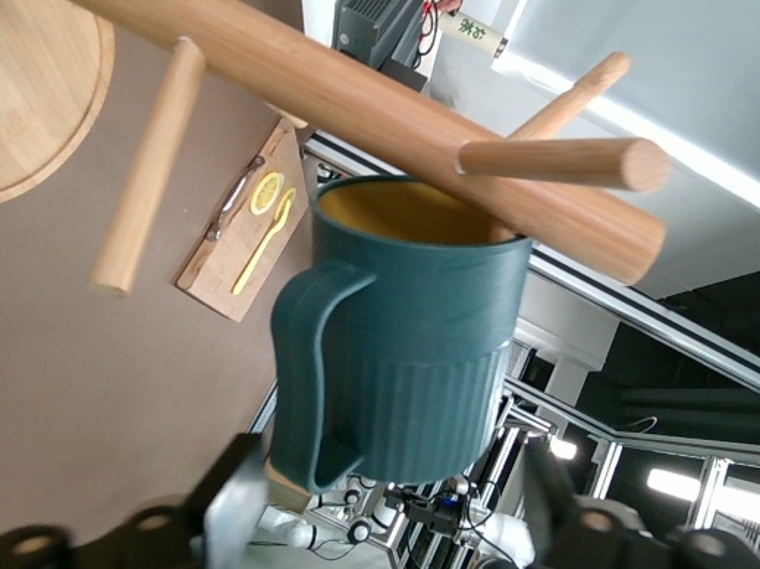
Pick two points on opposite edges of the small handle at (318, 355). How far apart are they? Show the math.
True span ≈ 6.9 cm
Endpoints: (311, 491), (324, 263)
Apparent span = √((324 − 311)² + (491 − 263)²) = 228 px
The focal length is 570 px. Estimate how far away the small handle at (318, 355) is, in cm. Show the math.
Depth = focal length × true span / apparent span = 570 × 6.9 / 228 = 17.2 cm
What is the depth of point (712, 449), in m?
1.410
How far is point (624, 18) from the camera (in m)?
2.609
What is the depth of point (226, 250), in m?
0.699
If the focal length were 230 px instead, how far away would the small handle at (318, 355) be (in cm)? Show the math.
Depth = focal length × true span / apparent span = 230 × 6.9 / 228 = 7.0 cm
